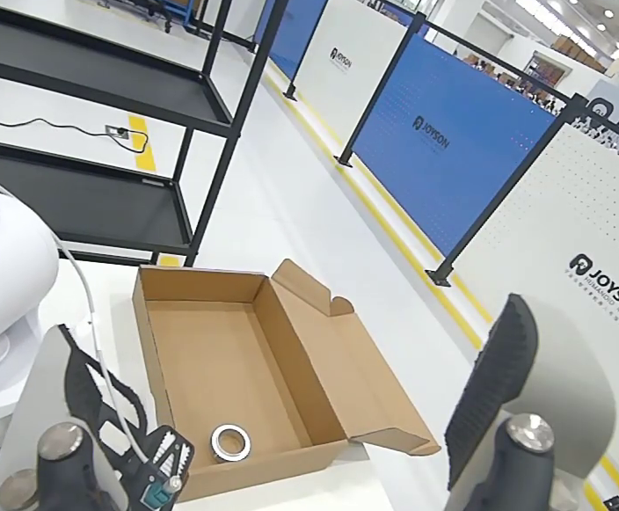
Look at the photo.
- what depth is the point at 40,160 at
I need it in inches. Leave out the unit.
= 42.4
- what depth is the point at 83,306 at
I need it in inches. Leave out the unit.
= 22.6
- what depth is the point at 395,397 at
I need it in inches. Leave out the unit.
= 28.3
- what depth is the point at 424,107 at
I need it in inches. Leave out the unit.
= 97.1
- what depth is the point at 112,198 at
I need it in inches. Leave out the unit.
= 43.9
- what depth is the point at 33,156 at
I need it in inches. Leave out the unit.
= 42.1
